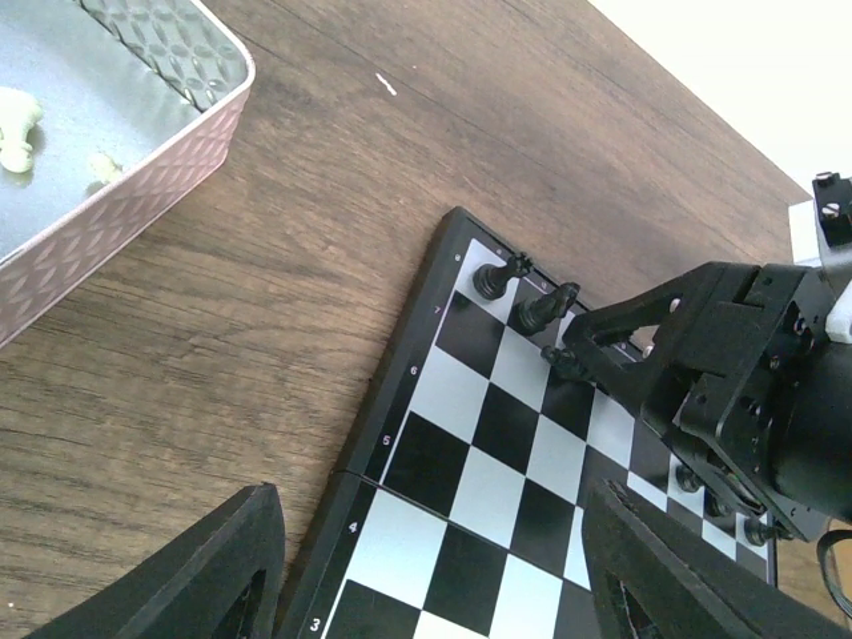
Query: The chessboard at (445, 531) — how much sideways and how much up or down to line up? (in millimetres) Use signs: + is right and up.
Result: 5, -85
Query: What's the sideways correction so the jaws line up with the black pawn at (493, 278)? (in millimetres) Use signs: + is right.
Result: 28
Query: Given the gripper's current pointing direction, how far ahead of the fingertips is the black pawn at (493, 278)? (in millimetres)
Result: 160
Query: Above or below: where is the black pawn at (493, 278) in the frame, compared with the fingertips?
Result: above
